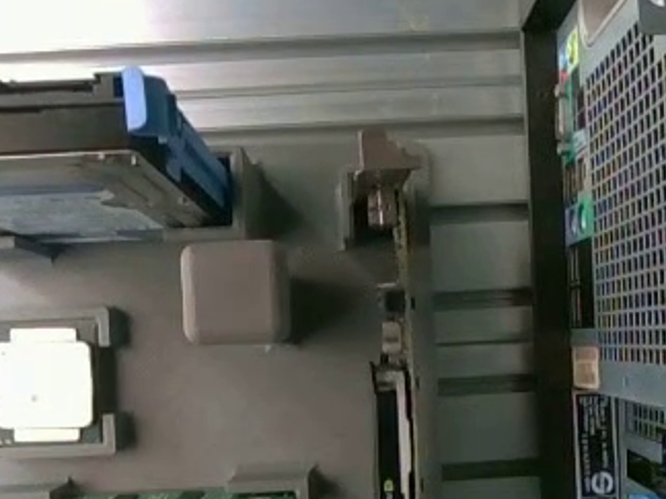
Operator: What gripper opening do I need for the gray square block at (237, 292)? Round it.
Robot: 1 inch
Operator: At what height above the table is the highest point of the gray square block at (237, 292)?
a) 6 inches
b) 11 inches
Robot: a
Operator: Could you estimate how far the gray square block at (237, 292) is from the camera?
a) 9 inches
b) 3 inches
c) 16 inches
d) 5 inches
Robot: a
